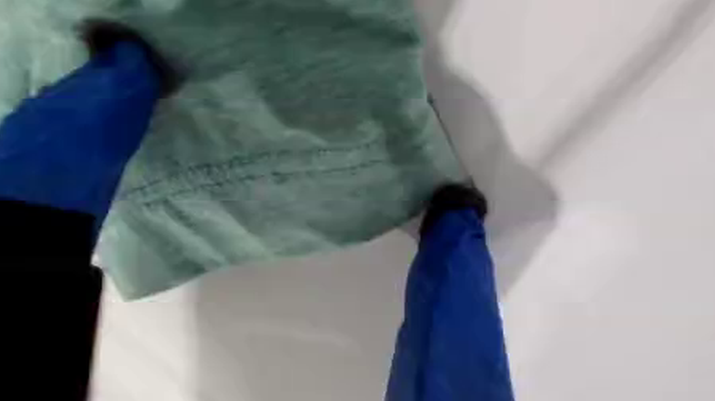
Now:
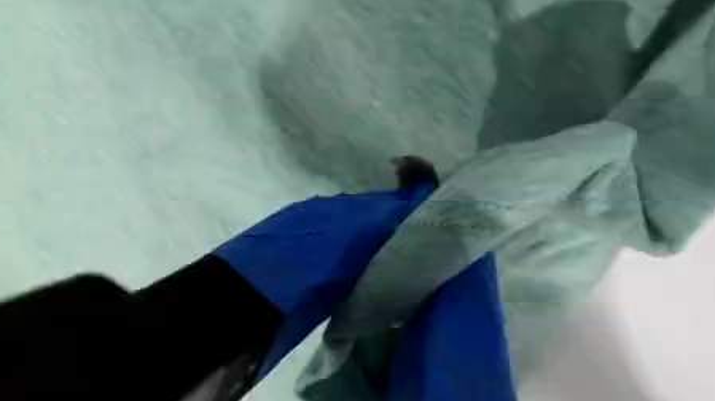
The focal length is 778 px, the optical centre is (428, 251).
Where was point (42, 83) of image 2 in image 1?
out of view
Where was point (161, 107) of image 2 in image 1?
out of view
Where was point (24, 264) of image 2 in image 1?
out of view
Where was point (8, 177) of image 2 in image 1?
out of view
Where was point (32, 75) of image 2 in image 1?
out of view
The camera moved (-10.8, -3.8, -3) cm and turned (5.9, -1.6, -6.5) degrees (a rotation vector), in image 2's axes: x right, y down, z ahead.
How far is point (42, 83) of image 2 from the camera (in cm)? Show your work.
Match in image 1: out of view, so can't triangulate
Depth: about 25.6 cm
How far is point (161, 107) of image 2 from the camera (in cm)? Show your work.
Match in image 1: out of view, so can't triangulate
Depth: about 24.4 cm
